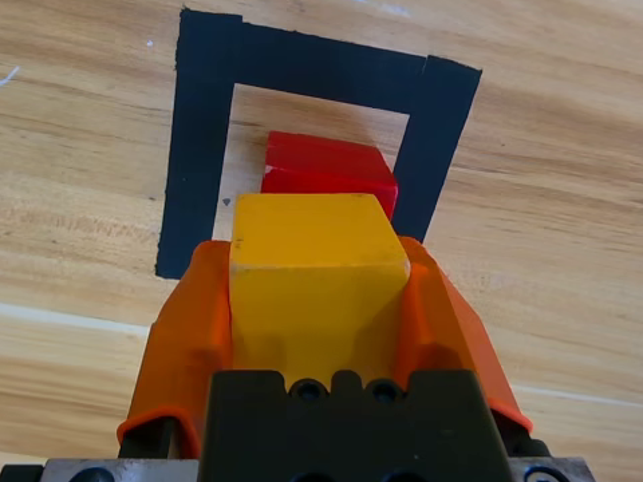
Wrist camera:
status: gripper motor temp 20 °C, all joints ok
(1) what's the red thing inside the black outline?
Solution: It's a red block.
(2) Given 200 mm, is the yellow cube at (318, 269) nearer the camera than that? (yes/no)
Solution: Yes
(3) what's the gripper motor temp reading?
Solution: The gripper motor is at 20 °C.
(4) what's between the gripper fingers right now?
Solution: a yellow cube
(5) Depth check: is the black tape rectangle at (196, 97) in front of the red cube at (328, 173) from the camera's point of view? (yes/no)
Solution: No
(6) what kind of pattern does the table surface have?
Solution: light wood grain
